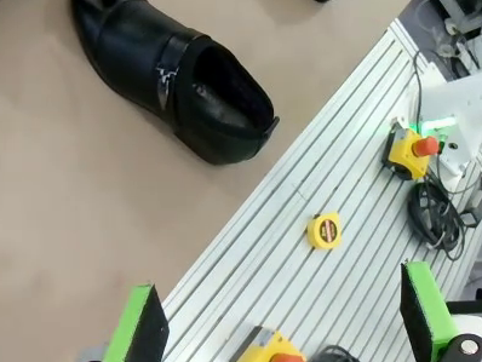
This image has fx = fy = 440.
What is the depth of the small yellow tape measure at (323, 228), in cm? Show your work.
Physical size ≈ 5.6 cm
Opposite edges: (323, 214), (323, 248)
Size in pixels = 248 - 214 = 34 px
Depth = focal length · physical size / size in pixels = 440 · 5.6 / 34 = 72.5 cm
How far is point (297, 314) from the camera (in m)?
0.690
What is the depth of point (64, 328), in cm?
37.1
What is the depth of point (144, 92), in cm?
42.3
